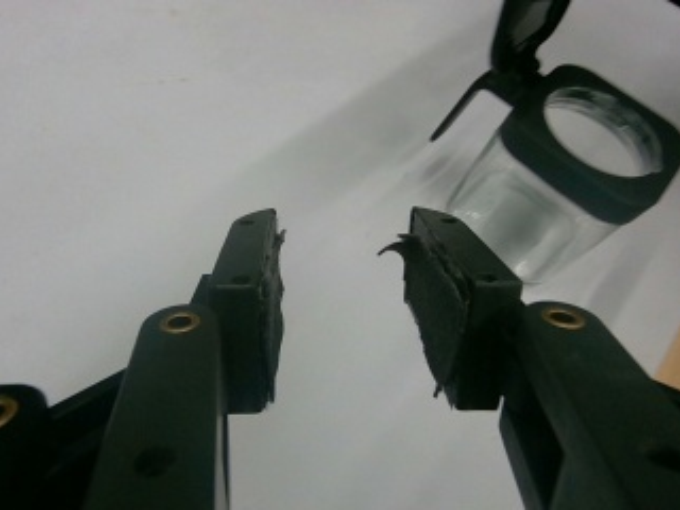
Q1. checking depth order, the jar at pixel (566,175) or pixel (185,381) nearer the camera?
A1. Pixel (185,381)

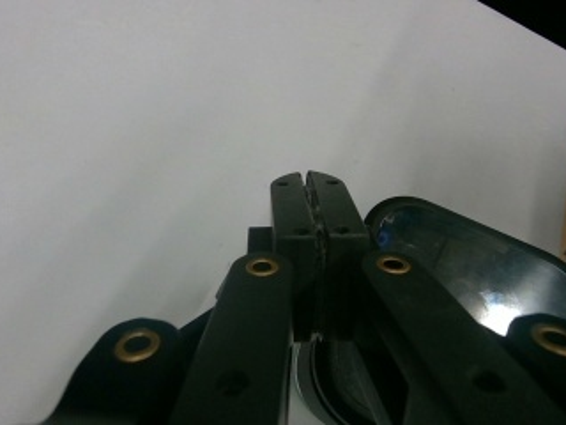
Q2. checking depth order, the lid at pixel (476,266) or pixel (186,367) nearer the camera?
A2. Pixel (186,367)

